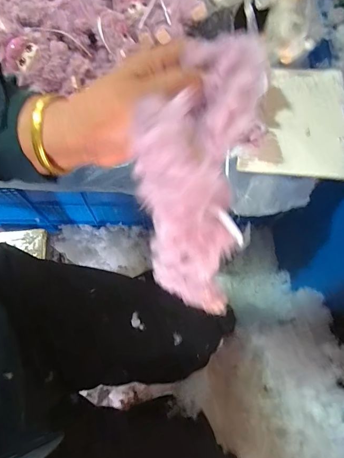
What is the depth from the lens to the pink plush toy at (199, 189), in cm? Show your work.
Opposite edges: (230, 34), (186, 304)
True size across the view ≈ 19.3 cm
Apparent size = √((230 − 186)² + (304 − 34)²) = 274 px
Focal length ≈ 330 px
Distance from the camera = focal length × true size ÷ apparent size = 330 × 19.3 ÷ 274 = 23.2 cm
